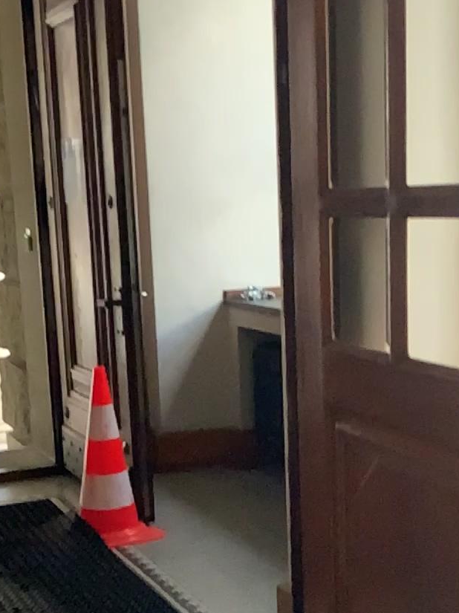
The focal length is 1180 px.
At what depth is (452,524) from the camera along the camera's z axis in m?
2.53

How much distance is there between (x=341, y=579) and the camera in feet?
10.1

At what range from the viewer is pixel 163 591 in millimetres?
4319

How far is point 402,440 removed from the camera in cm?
274

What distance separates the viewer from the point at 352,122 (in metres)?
2.98

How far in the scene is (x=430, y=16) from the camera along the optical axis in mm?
3014

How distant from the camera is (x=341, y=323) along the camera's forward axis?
10.1 feet
